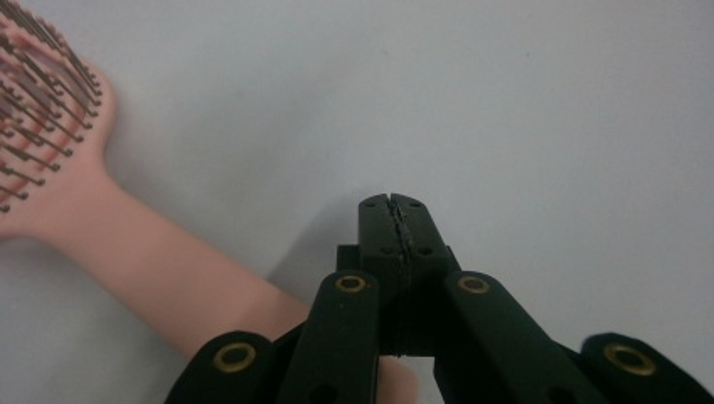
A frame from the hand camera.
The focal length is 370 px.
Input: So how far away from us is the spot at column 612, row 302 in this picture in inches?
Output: 5.0 inches
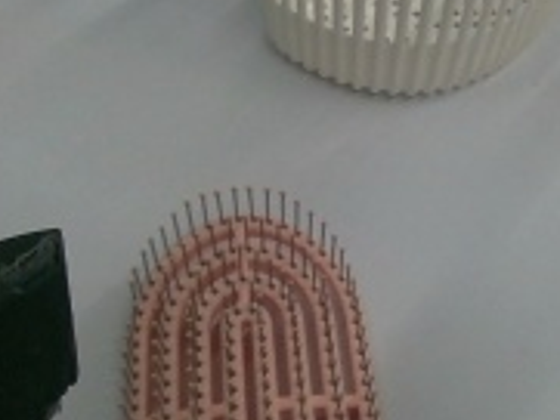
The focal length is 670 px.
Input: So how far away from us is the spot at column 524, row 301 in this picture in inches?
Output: 8.7 inches
